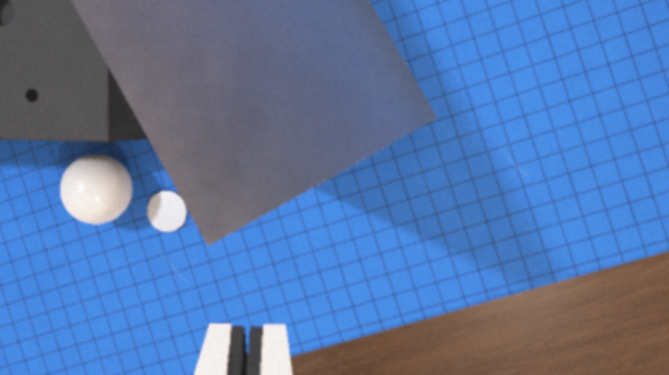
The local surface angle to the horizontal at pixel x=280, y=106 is 68 degrees.
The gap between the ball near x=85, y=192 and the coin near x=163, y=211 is 1 centimeter.
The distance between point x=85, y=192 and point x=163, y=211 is 4 centimeters.
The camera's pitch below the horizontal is 81 degrees.
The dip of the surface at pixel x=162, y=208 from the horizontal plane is 0 degrees.
